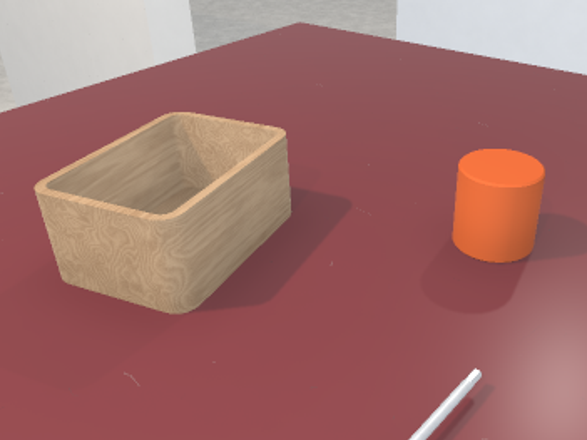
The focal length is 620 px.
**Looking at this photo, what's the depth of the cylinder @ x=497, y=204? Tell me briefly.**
38.4 cm or so.

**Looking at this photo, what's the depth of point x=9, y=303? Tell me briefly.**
40.6 cm or so.

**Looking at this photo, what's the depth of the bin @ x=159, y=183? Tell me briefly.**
49.1 cm or so.

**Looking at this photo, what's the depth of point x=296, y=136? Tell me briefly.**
60.7 cm or so.

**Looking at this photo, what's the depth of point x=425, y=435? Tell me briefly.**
27.8 cm or so.

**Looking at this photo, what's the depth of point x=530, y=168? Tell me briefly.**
39.4 cm or so.

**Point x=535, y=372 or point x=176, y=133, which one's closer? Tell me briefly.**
Should be point x=535, y=372.

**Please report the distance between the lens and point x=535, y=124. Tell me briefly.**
60.5 cm or so.

